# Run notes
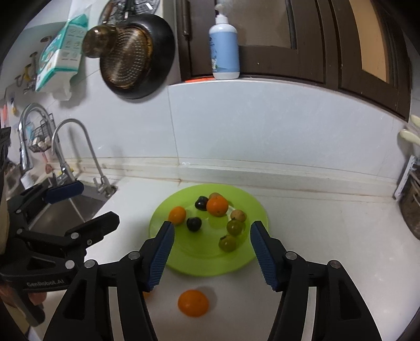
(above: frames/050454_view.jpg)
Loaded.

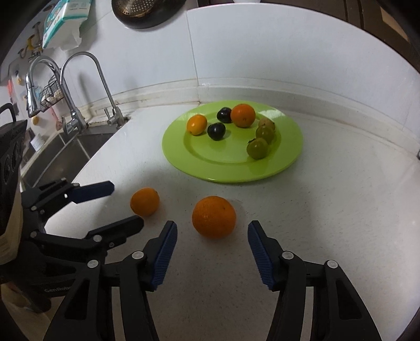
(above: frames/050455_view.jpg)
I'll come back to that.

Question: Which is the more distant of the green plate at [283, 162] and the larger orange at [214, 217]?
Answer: the green plate

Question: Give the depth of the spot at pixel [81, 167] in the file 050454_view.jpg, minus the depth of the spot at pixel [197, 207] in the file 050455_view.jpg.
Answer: 15.3 inches

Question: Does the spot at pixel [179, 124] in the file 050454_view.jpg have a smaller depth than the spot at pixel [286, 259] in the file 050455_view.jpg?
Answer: no

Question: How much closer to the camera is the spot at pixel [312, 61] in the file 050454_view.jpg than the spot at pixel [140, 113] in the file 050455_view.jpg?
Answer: 5.7 inches

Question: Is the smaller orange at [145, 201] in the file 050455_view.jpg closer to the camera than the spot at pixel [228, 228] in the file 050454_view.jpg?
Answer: yes

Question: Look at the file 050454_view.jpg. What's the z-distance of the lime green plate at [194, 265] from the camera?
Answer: approx. 8.7 inches

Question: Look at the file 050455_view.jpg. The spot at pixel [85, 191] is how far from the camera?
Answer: approx. 5.4 inches

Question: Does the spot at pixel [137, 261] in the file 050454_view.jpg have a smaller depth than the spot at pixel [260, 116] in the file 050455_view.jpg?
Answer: yes

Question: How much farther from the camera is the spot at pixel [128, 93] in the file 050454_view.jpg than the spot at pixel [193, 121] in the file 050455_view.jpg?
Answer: 2.4 inches

